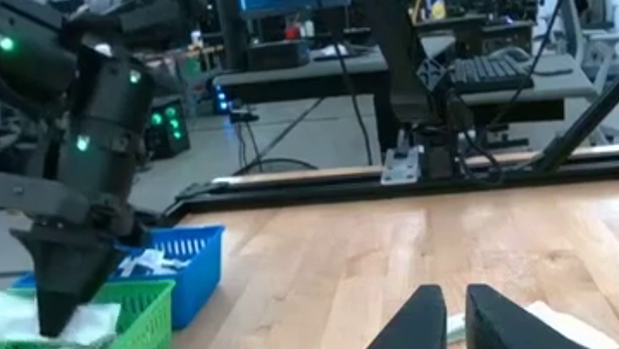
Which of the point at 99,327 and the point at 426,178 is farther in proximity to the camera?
the point at 426,178

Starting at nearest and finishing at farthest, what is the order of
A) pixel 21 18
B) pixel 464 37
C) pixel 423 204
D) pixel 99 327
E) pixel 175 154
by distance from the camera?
1. pixel 21 18
2. pixel 99 327
3. pixel 423 204
4. pixel 464 37
5. pixel 175 154

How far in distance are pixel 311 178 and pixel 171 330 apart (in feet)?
1.316

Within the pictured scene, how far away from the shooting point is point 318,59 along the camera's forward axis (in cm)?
124.7

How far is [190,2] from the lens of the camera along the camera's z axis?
0.461m

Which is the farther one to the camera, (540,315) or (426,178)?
(426,178)

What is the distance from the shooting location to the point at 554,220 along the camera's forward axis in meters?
0.593

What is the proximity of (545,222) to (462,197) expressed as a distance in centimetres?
13.8

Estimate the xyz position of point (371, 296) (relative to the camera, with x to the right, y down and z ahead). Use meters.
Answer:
(0.057, 0.110, 0.500)

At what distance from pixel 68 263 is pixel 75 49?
0.152 meters

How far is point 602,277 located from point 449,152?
12.75 inches

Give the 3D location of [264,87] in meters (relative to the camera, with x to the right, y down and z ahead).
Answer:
(-0.089, -0.183, 1.226)

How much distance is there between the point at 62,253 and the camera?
0.404 meters

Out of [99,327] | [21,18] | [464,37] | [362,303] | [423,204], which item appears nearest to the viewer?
[21,18]

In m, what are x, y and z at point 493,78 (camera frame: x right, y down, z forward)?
(0.343, -0.178, 1.009)

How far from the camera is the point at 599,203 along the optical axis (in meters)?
0.624

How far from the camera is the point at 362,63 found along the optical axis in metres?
1.140

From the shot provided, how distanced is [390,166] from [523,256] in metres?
0.322

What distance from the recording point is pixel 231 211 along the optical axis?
31.91 inches

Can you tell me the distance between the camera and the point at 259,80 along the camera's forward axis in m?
1.220

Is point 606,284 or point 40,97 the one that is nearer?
point 40,97

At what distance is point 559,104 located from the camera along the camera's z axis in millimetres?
1074

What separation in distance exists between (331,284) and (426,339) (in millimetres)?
468
